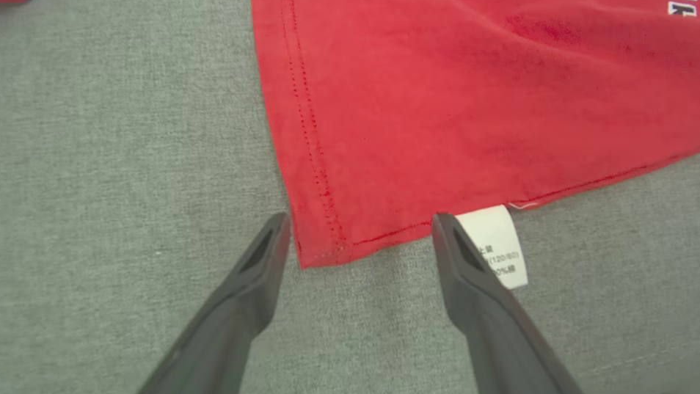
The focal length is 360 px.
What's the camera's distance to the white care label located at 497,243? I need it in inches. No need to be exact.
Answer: Looks like 5 inches.
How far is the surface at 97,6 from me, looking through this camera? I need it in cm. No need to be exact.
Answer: The surface at 97,6 sits about 14 centimetres away.
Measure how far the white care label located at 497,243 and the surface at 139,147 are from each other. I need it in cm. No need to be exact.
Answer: Close to 13 centimetres.
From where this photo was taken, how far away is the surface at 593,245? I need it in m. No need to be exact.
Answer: Roughly 0.15 metres from the viewpoint.
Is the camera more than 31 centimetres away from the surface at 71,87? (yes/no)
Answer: no
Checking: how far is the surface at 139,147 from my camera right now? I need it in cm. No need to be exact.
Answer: 13 centimetres.
